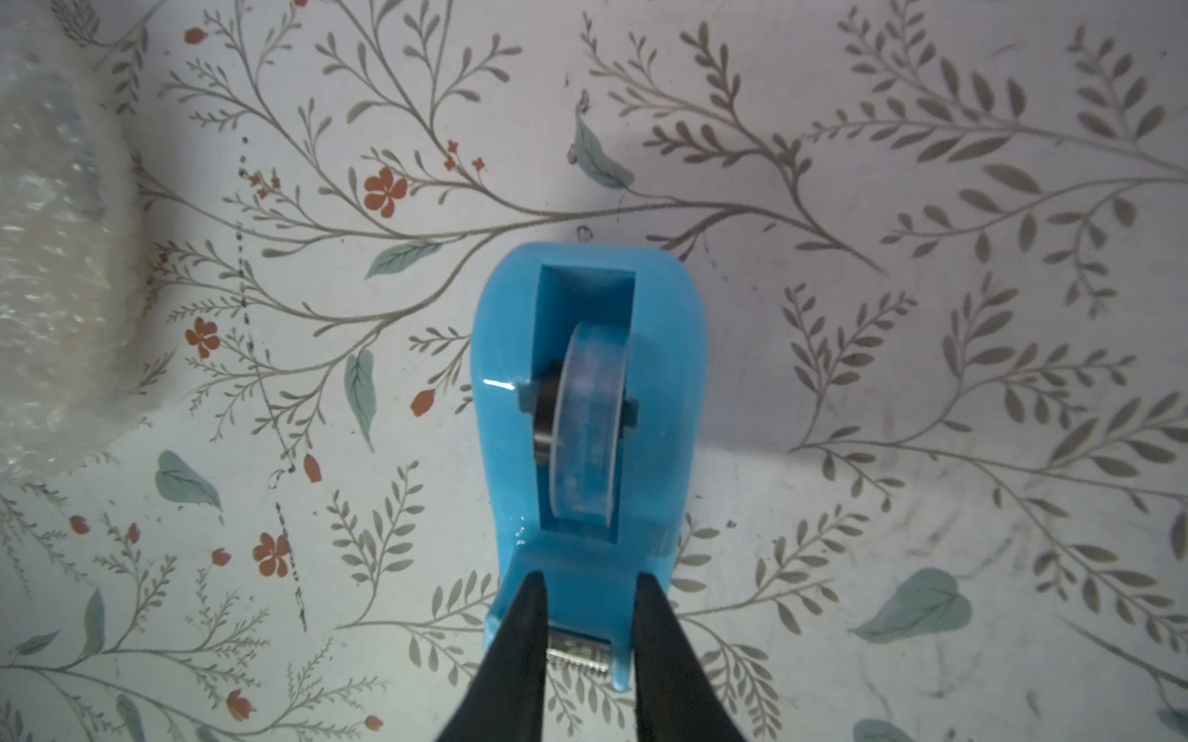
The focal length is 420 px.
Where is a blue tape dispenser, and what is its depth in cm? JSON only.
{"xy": [588, 362], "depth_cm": 8.5}
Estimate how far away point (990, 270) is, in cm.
11.4
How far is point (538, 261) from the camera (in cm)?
9.2
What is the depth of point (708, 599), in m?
0.131
